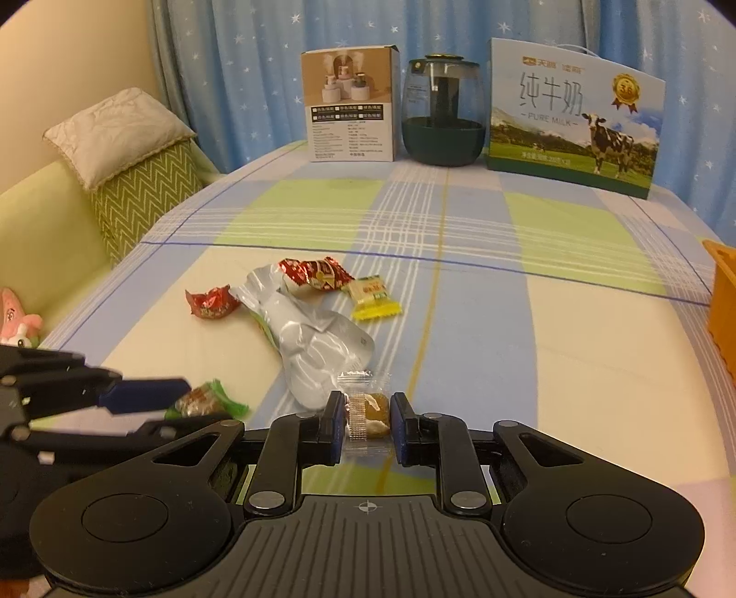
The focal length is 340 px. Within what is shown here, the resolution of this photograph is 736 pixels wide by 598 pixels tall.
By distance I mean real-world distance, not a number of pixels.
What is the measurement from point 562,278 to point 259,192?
0.361 m

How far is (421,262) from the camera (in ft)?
0.873

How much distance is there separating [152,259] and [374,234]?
0.236 metres

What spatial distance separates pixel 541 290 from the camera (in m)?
0.232

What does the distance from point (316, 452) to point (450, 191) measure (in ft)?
1.166

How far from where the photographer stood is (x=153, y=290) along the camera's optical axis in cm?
26.8

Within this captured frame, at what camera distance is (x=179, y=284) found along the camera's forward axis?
0.270m

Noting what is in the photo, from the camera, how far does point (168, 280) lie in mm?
278

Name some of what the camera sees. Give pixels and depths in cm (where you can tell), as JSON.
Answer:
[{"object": "clear-wrapped brown candy", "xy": [368, 414]}, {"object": "green candy", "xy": [207, 400], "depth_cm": 16.0}]

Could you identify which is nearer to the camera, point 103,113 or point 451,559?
point 451,559

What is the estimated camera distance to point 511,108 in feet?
1.224

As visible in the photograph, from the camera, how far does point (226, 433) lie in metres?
0.083

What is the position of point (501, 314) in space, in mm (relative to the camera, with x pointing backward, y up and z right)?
(-217, 3, 89)

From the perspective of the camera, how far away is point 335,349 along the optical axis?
0.185 meters

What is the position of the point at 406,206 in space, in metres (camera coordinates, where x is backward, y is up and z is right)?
(-0.344, 0.116, 0.042)

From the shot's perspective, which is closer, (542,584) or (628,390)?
(542,584)

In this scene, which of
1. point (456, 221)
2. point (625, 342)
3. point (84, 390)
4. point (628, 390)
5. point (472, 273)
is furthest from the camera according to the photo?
point (456, 221)

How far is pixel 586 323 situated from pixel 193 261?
334 millimetres
